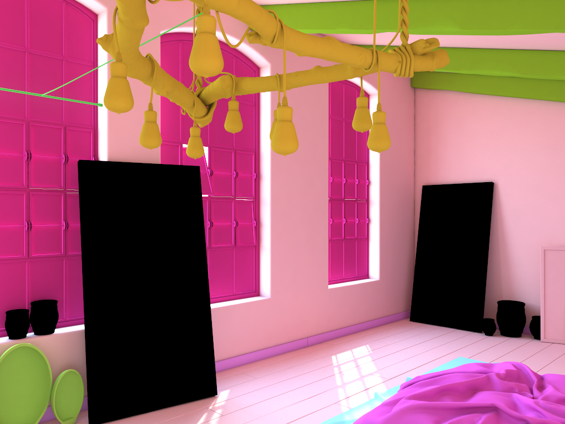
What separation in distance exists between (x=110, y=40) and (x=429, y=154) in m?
6.91

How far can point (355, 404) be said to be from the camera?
4415mm

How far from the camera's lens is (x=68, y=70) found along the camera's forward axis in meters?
4.42

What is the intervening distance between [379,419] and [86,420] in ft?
7.93

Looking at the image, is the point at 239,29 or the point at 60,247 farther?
the point at 239,29

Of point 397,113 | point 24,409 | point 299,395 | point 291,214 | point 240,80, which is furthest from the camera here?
point 397,113

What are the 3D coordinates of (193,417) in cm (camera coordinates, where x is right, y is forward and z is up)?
(-75, 415, -169)

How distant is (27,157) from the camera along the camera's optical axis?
164 inches

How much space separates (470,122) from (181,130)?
4664mm

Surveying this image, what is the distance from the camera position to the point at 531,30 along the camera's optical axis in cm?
350

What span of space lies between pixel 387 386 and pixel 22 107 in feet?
13.9

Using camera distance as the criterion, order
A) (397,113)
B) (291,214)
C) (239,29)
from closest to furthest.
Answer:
(239,29) < (291,214) < (397,113)

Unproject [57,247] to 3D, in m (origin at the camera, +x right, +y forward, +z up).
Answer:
(-2.00, 4.36, -0.27)

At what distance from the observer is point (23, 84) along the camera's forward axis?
4.15m

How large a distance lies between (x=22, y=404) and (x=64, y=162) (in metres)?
2.05

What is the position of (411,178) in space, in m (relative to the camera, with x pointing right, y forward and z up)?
(2.17, 8.21, 0.66)

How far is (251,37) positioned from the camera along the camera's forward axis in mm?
1804

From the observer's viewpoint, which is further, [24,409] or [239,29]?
[239,29]

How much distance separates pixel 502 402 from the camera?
3415mm

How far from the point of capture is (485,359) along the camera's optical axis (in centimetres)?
581

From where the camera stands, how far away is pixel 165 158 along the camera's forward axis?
16.8 feet

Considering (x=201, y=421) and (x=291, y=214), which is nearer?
(x=201, y=421)

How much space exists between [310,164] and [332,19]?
2.05 metres
